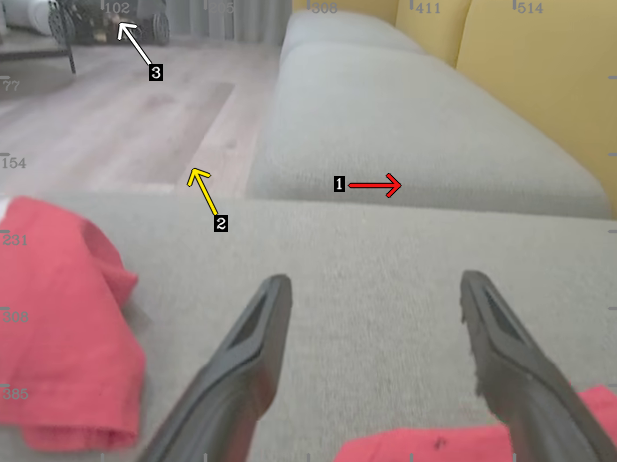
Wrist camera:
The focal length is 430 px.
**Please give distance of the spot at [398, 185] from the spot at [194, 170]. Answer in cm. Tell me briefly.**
Looks like 93 cm.

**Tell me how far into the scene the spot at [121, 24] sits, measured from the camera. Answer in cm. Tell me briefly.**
Roughly 293 cm.

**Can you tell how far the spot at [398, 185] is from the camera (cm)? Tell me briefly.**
That's 59 cm.

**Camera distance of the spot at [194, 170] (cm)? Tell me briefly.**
Somewhere near 138 cm.

